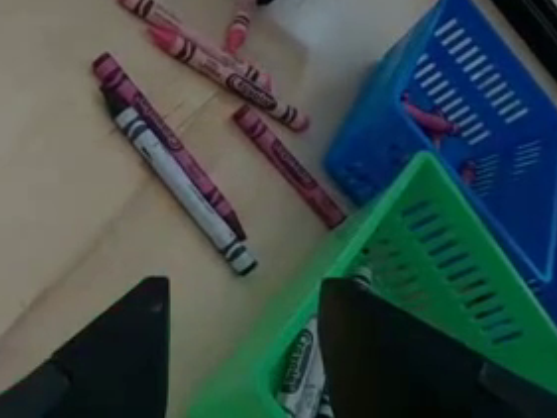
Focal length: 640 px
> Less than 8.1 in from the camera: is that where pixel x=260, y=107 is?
No.
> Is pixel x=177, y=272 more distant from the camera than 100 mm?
Yes.
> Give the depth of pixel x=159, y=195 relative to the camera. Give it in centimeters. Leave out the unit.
24.4
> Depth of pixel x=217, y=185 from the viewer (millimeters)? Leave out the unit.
267
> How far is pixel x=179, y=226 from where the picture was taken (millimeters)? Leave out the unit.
245
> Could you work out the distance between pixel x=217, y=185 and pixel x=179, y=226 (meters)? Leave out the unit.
0.031
